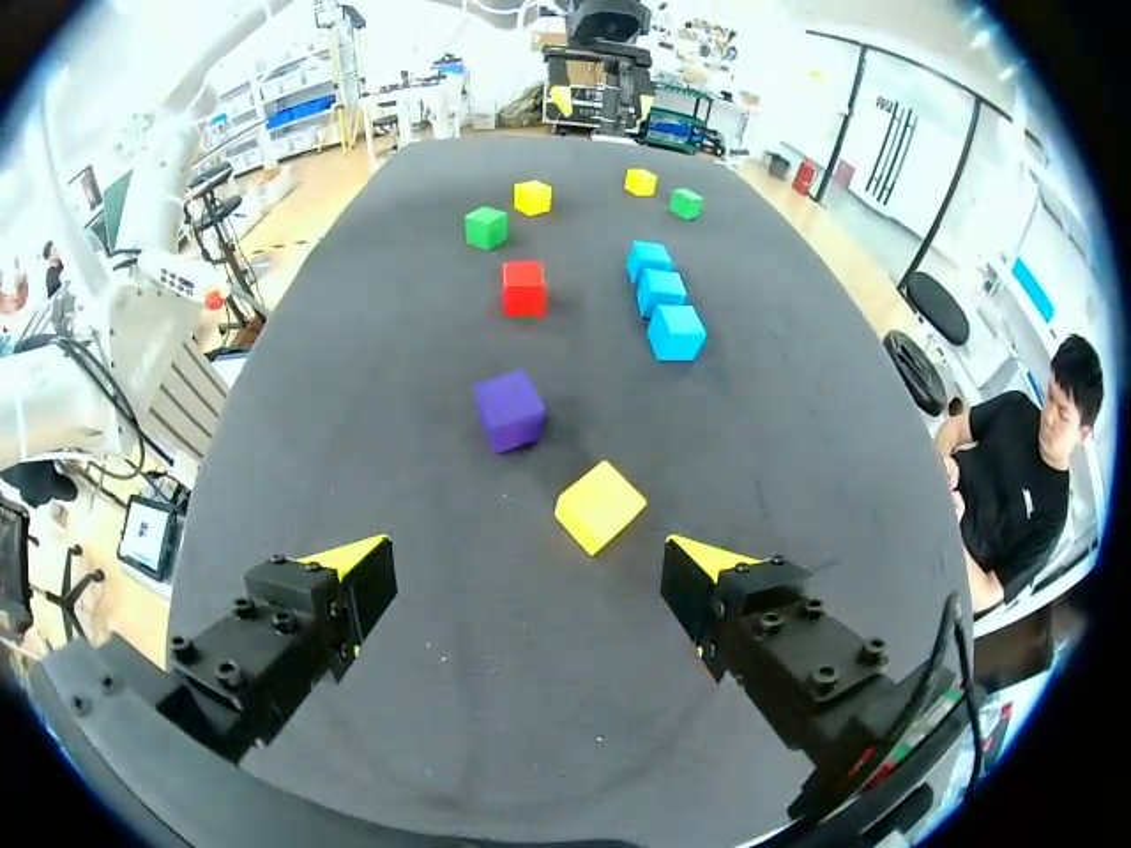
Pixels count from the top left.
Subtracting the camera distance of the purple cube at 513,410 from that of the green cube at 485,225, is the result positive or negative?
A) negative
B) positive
B) positive
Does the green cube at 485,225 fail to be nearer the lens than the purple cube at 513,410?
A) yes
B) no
A) yes
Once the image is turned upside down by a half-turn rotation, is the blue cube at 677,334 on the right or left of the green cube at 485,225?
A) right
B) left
B) left
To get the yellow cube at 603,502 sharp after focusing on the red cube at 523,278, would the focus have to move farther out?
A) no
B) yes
A) no
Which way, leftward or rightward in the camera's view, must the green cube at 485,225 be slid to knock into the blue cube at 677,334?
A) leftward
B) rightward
B) rightward
